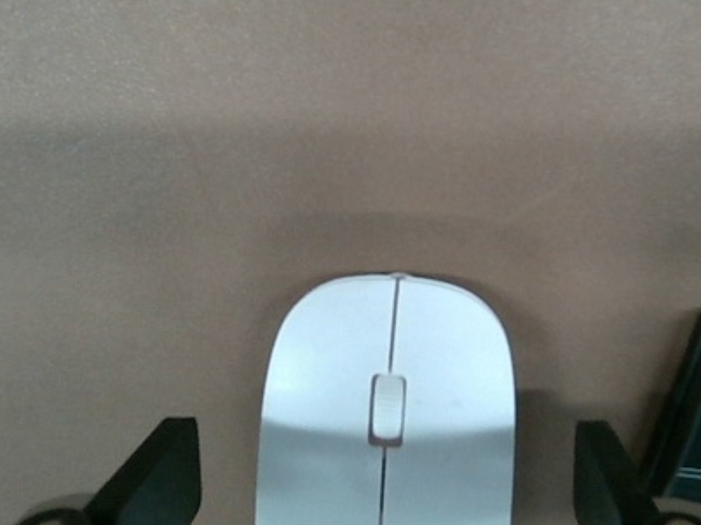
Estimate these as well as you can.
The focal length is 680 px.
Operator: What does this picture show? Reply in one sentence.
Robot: A computer mouse with a scroll wheel lies on a plain brown surface, with dark gripper fingers at the lower left and lower right.
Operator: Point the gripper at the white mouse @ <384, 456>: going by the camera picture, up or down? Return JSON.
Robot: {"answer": "up"}
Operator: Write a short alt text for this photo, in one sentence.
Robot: A computer mouse on a brown surface between two dark gripper fingers.
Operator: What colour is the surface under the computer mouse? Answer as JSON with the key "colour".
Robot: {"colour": "brown"}
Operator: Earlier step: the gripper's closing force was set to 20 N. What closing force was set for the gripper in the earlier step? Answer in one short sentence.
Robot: The closing force was set to 20 N.
